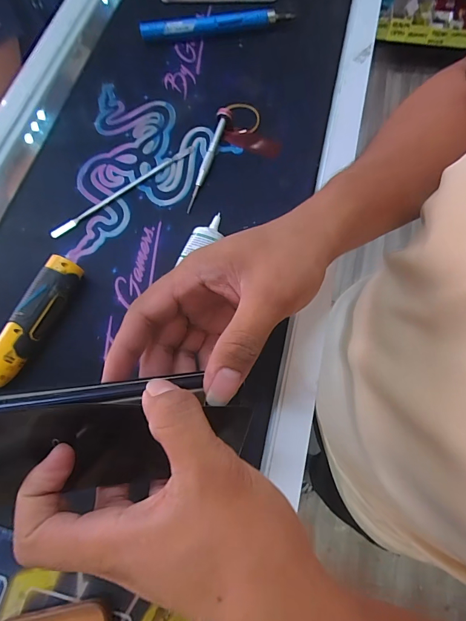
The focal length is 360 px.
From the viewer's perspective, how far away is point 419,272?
22.8 cm

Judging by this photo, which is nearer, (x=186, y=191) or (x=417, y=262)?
(x=417, y=262)

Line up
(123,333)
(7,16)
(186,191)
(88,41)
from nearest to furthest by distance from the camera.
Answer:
(123,333), (186,191), (88,41), (7,16)

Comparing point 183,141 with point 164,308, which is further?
point 183,141

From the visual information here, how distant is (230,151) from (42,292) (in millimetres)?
233

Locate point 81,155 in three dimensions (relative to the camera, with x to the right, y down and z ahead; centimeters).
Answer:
(-15.9, -16.3, 37.5)

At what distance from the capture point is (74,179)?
36.5 cm

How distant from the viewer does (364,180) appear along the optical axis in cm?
25.8

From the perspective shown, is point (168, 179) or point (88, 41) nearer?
point (168, 179)

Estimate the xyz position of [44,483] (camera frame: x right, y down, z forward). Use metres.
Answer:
(-0.090, 0.083, 0.172)

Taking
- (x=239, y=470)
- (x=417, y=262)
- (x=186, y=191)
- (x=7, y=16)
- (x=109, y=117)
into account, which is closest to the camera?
(x=239, y=470)

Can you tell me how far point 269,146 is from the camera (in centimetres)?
38.2

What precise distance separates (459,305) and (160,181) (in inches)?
11.50

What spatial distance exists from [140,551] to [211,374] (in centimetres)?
8.3

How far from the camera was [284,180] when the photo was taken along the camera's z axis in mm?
369

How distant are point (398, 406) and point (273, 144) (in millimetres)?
289

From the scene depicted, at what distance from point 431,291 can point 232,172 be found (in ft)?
0.771

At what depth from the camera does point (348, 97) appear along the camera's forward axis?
39.8 cm

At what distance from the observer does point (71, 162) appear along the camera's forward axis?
374 millimetres

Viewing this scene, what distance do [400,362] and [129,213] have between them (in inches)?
10.73

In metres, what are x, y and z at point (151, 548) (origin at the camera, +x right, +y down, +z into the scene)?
(-0.034, 0.099, 0.149)

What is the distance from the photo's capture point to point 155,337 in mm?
217

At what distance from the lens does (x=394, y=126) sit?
0.953 ft
